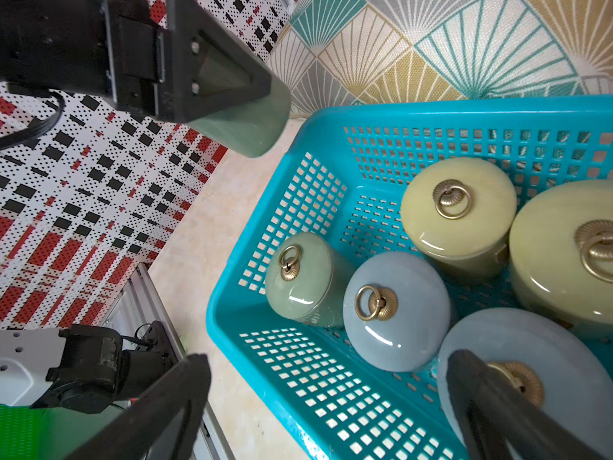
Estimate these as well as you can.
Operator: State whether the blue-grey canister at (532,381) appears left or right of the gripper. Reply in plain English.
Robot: Right, no doubt.
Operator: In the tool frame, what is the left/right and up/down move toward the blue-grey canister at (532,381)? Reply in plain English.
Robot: In the gripper frame, pointing the fingers straight at the blue-grey canister at (532,381) calls for a shift of 10.2 centimeters to the right and 3.3 centimeters down.
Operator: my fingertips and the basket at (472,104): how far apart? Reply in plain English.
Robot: The fingertips are 21.0 centimeters from the basket at (472,104).
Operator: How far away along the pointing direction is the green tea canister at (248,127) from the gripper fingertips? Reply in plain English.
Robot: Something like 15.2 centimeters.
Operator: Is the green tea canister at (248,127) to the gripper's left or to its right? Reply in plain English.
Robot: Confirmed: left.
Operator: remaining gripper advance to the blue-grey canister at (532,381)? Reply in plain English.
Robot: It's 2.0 centimeters.
